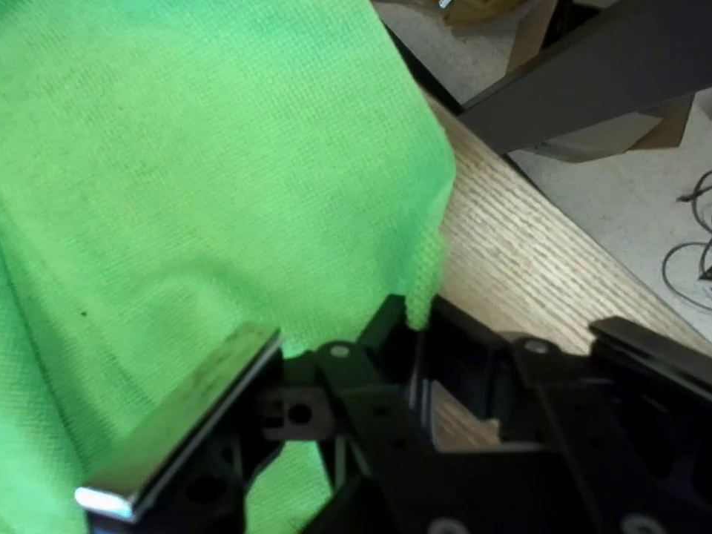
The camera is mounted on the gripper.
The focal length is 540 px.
[request] Pixel (308,361) — depth?
[reply] 11.8 centimeters
[request] Pixel (690,273) vs pixel (489,287): is the first one nearer the camera?
[reply] no
[request] quick q: pixel (526,308) farther from cam than pixel (588,472)?
[reply] yes
[request] For this image, determine the depth of pixel (41,261).
[reply] 18.8 centimeters
